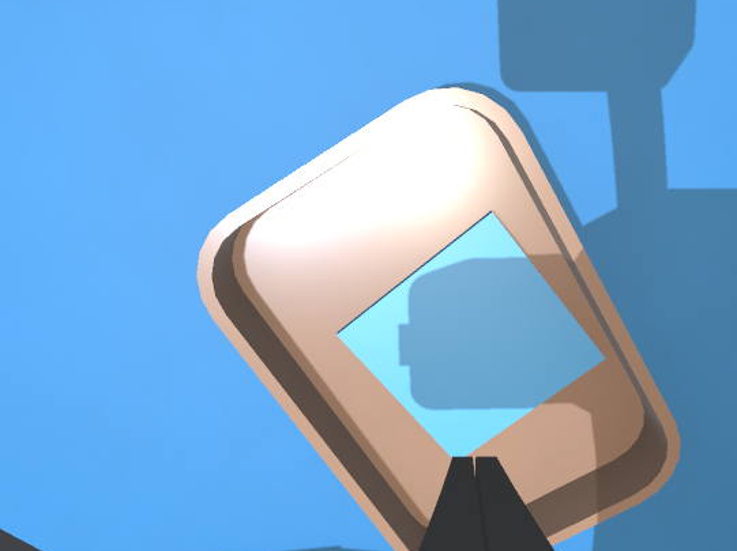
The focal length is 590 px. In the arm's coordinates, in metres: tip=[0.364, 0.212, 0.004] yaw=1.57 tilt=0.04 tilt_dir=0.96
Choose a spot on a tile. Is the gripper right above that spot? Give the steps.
Tile: at (472, 339)
Where the gripper would land: (453, 362)
Offset right in the picture ≈ 0.006 m
Offset up in the picture ≈ 0.009 m
Picture right, in the arm's axes = (cos(yaw), sin(yaw)) = (cos(1.57), sin(1.57)) = (0.001, 1.000)
Picture up, in the arm's axes = (-sin(yaw), cos(yaw)) = (-1.000, 0.001)
Move = offset right × picture right + offset up × picture up = 0.006 × (0.001, 1.000) + 0.009 × (-1.000, 0.001) = (-0.009, 0.006) m
New position = tip + move = (0.364, 0.212) + (-0.009, 0.006) = (0.355, 0.218) m
Distance to move = √((-0.009)² + 0.006²) = 0.011 m
Lined up (within 0.02 m)? 0.011 < 0.02, so yes
